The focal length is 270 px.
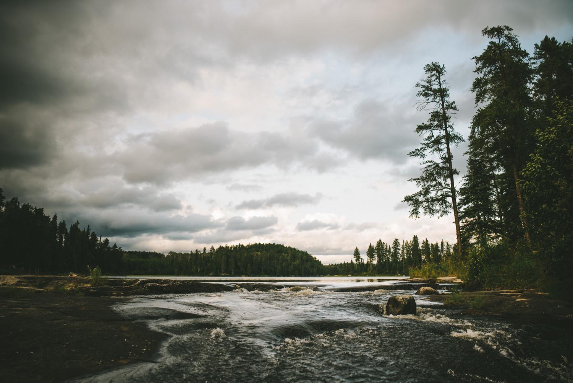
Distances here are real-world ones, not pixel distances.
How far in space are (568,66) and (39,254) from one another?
110 m

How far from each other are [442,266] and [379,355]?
90.7 ft

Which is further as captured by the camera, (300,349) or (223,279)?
(223,279)

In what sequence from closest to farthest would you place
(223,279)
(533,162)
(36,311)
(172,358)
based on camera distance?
(172,358)
(36,311)
(533,162)
(223,279)

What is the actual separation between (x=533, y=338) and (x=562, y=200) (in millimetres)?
5814

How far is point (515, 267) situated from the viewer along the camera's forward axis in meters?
15.1

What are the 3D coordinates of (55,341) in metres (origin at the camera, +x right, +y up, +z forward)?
(-4.80, -3.11, 5.51)

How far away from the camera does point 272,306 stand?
1348 centimetres

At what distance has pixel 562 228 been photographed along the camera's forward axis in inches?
397

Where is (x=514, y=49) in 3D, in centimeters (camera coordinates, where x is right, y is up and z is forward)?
(1871, 1162, 2175)

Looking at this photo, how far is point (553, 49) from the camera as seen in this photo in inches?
989

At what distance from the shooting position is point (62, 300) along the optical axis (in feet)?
33.1

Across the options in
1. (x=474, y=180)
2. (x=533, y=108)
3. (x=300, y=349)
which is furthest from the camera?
(x=474, y=180)

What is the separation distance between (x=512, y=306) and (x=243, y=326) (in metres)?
10.3

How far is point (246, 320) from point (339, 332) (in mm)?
3274

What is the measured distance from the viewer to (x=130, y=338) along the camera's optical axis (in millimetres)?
6195

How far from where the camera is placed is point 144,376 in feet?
14.6

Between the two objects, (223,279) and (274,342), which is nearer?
(274,342)

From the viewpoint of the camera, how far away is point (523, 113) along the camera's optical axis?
1975 cm

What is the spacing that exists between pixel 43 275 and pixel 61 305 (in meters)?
10.9

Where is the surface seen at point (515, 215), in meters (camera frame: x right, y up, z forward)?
(25.51, -2.73, 29.61)

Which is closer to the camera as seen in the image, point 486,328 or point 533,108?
point 486,328

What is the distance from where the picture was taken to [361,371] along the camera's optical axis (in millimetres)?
5109
